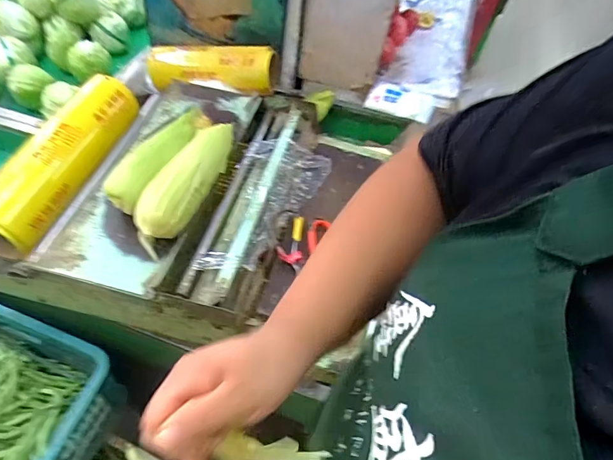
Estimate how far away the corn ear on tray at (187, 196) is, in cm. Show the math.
Edge pixels: (229, 123), (142, 245)
Real span: about 21.8 cm
Span in pixels = sqrt((229 - 142)^2 + (245 - 123)^2) = 150 px
Focal length: about 400 px
Distance = focal length * real span / span in pixels = 400 * 21.8 / 150 = 58.1 cm
